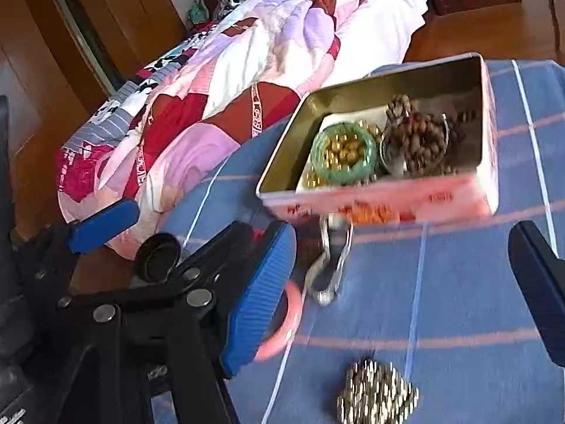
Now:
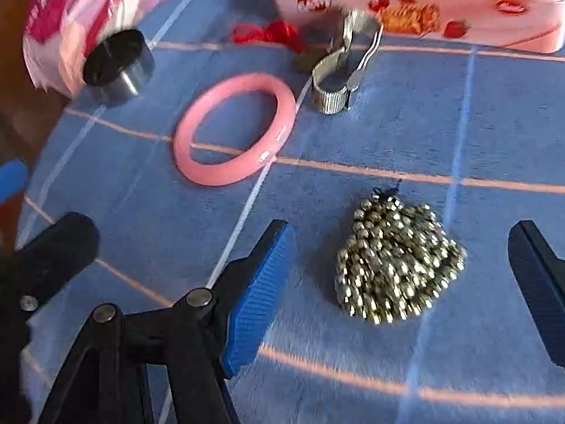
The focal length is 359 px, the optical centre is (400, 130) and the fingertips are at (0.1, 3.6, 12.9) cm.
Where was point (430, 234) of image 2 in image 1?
[394, 386]
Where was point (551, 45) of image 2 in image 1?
[485, 209]
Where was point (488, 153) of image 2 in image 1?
[435, 318]
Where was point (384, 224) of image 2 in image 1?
[363, 383]
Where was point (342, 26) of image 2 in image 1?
[320, 235]
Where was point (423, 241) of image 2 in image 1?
[389, 392]
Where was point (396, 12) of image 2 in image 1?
[360, 212]
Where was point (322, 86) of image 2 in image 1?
[315, 286]
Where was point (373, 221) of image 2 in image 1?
[357, 382]
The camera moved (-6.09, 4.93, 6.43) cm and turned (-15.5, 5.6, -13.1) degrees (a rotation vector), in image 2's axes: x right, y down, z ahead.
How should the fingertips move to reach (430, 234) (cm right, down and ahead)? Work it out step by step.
Match in image 1: (394, 386)
Lens distortion: too large to triangulate
Estimated depth ≈ 13.3 cm
Right of the camera = (x - centre x) · depth / focal length = (430 - 400) · 13.3 / 359 = 1.1 cm
Down from the camera = (y - centre y) · depth / focal length = (234 - 130) · 13.3 / 359 = 3.9 cm
Offset = (right, down, depth) - fingertips = (1.1, 3.9, 13.3) - (0.1, 3.6, 12.9) = (1.0, 0.3, 0.4) cm
Is that point where the fingertips would close? yes
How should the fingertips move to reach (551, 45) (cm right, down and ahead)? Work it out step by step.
Match in image 1: (485, 209)
Lens distortion: too large to triangulate
Estimated depth ≈ 19.6 cm
Right of the camera ≈ 9.0 cm
Down from the camera ≈ -5.1 cm
Offset = (right, down, depth) - fingertips = (9.0, -5.1, 19.6) - (0.1, 3.6, 12.9) = (8.9, -8.7, 6.7) cm
Is that point where the fingertips would close? no
